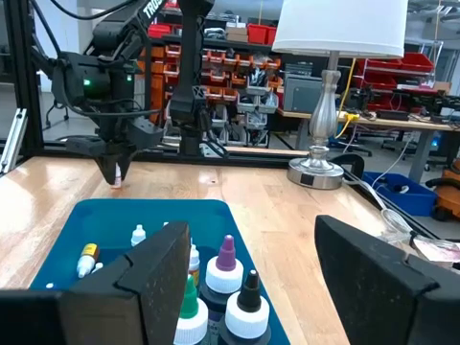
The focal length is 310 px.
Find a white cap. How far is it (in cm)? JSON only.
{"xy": [246, 324], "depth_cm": 18.8}
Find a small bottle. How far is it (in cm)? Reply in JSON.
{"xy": [86, 262], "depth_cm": 34.8}
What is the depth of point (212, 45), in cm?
213.7
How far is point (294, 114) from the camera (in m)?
2.23
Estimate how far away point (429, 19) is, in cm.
435.2
